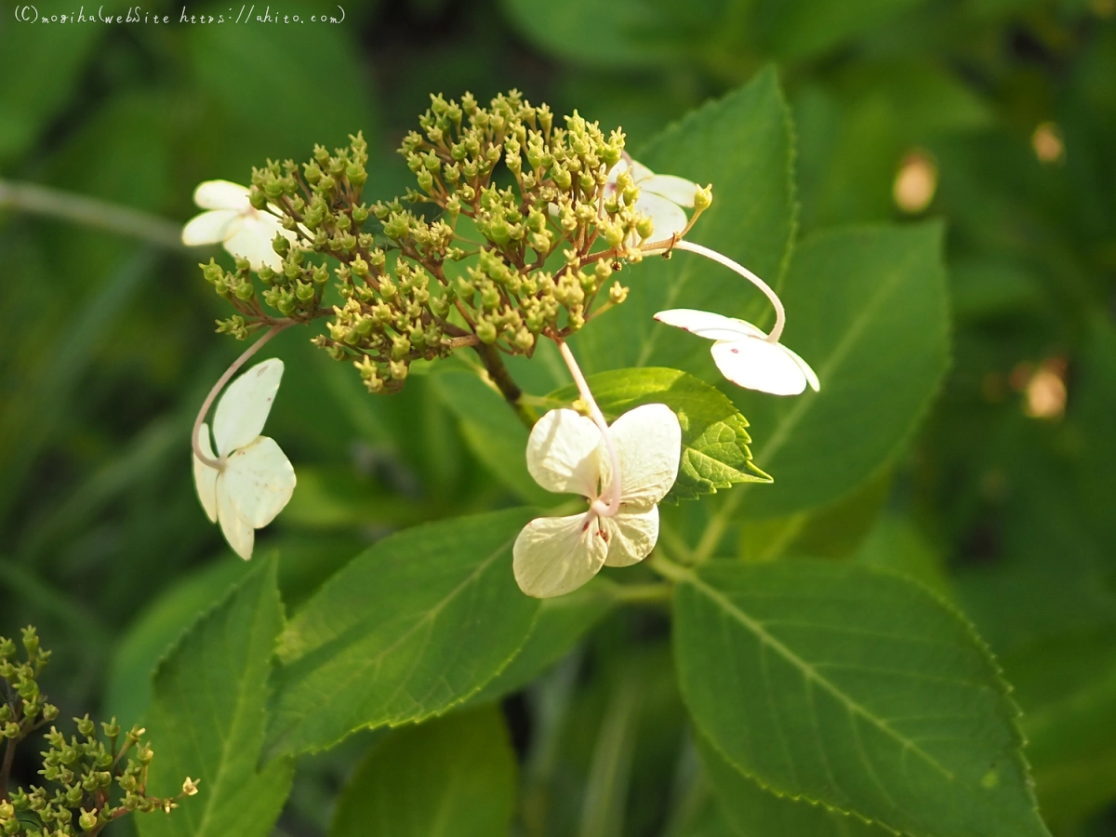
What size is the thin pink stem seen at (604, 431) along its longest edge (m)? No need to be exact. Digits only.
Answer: 0.03
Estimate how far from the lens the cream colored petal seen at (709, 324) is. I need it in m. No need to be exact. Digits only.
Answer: 0.25
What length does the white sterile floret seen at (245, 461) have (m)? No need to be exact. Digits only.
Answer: 0.03
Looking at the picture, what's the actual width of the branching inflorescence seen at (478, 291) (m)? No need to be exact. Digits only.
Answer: 0.11
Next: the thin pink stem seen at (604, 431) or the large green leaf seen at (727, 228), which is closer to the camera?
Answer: thin pink stem
